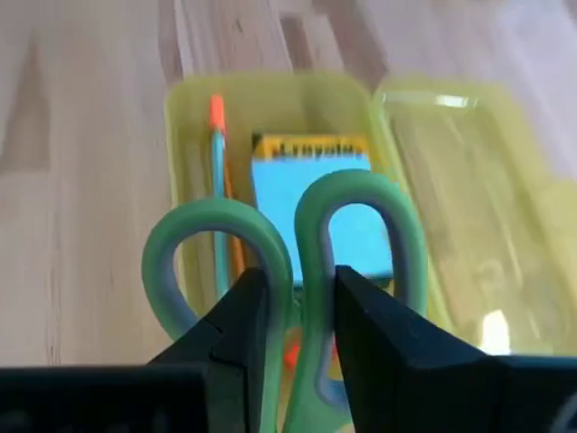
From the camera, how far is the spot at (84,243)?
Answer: around 233 mm
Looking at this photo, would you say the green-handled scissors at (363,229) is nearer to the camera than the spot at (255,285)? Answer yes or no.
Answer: no
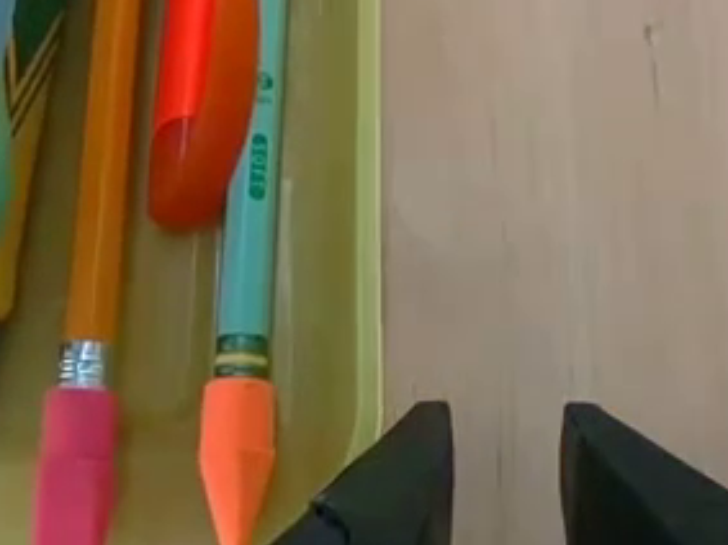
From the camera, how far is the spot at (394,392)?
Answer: around 127 mm
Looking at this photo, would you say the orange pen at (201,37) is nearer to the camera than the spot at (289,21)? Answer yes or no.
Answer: yes
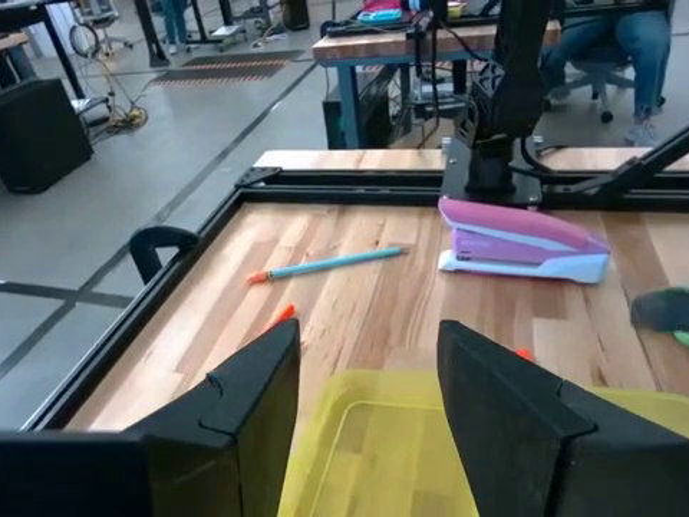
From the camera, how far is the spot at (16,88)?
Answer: around 3161 mm
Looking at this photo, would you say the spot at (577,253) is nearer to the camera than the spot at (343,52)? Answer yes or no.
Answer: yes
